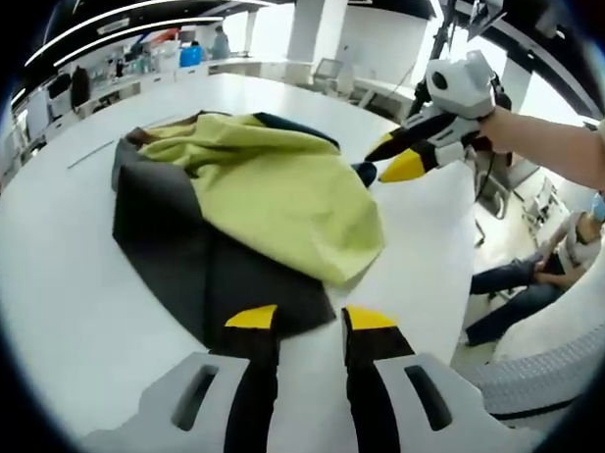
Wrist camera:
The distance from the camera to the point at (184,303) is 0.111 m.
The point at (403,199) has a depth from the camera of 0.236 m.
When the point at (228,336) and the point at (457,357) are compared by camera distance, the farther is the point at (457,357).
